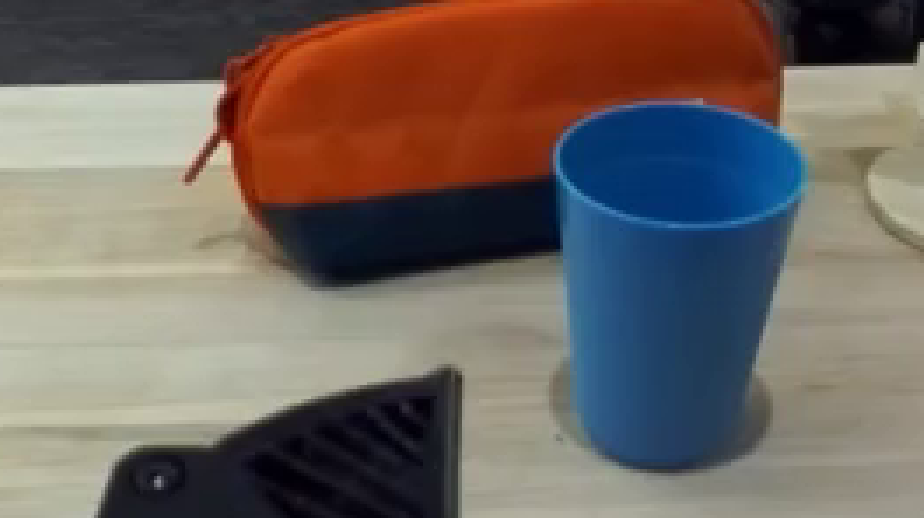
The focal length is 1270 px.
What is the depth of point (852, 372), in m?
0.428
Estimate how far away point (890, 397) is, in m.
0.418
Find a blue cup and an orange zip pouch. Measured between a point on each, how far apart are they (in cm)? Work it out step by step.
Blue cup: pixel (677, 169), depth ≈ 42.0 cm
Orange zip pouch: pixel (397, 113), depth ≈ 48.8 cm
Gap across the image ≈ 10.0 cm
Depth gap = 48.8 − 42.0 = 6.8 cm
Total distance = √(gap across the image² + depth gap²) = √(10.0² + 6.8²) = 12.1 cm
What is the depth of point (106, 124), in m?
0.569
